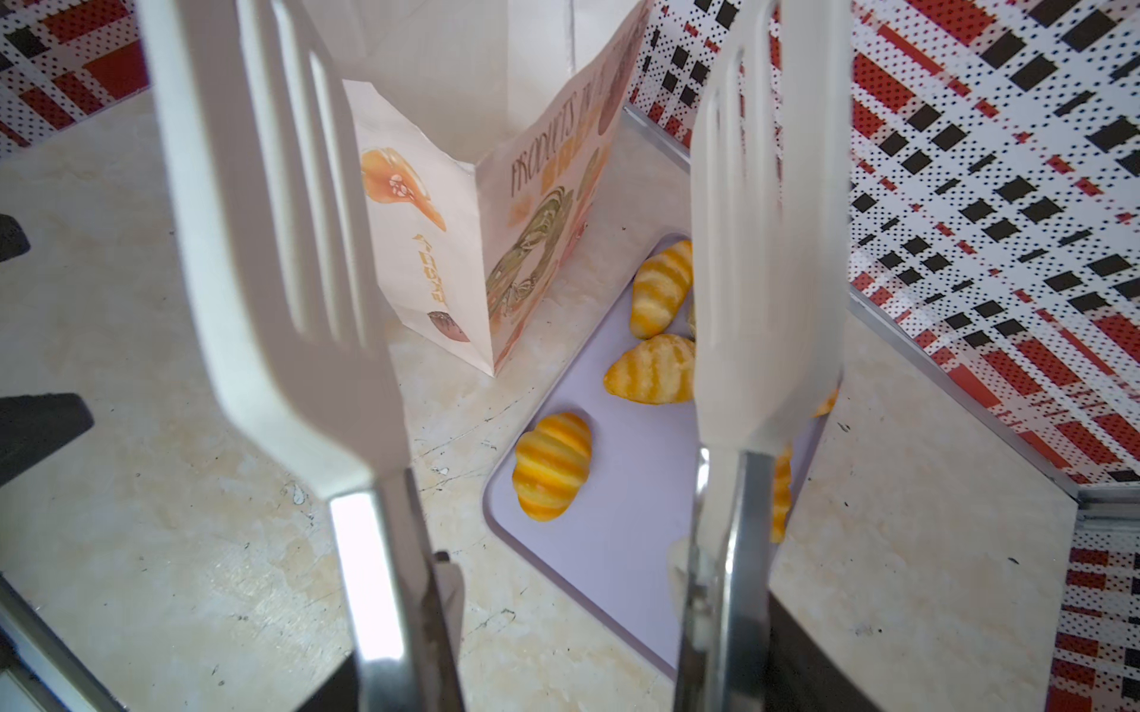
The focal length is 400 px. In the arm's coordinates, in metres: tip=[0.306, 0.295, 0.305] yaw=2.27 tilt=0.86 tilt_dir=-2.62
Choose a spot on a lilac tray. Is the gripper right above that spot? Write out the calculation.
Lilac tray: pixel (599, 550)
Spot straight below the gripper: (507, 533)
Offset right in the image: about 0.085 m
Offset up in the image: about -0.014 m
Image right, in the arm's axes = (cos(yaw), sin(yaw)) = (cos(2.27), sin(2.27)) = (-0.644, 0.765)
Image up, in the arm's axes = (-sin(yaw), cos(yaw)) = (-0.765, -0.644)
Move = offset right * image right + offset up * image up = 0.085 * (-0.644, 0.765) + (-0.014) * (-0.765, -0.644) = (-0.044, 0.074) m
New position = tip + move = (0.306, 0.295) + (-0.044, 0.074) = (0.262, 0.369) m
Length of the move = sqrt((-0.044)^2 + 0.074^2) = 0.086 m
Lined up (within 0.02 m)? 0.086 >= 0.02, so no
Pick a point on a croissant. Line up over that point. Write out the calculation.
Croissant: pixel (651, 374)
Spot straight below the gripper: (507, 533)
Offset right in the image: about 0.128 m
Offset up in the image: about 0.134 m
Image right, in the arm's axes = (cos(yaw), sin(yaw)) = (cos(2.27), sin(2.27)) = (-0.644, 0.765)
Image up, in the arm's axes = (-sin(yaw), cos(yaw)) = (-0.765, -0.644)
Move = offset right * image right + offset up * image up = 0.128 * (-0.644, 0.765) + 0.134 * (-0.765, -0.644) = (-0.185, 0.012) m
New position = tip + move = (0.306, 0.295) + (-0.185, 0.012) = (0.121, 0.307) m
Length of the move = sqrt((-0.185)^2 + 0.012^2) = 0.185 m
Already lined up (within 0.02 m)? 0.185 >= 0.02, so no
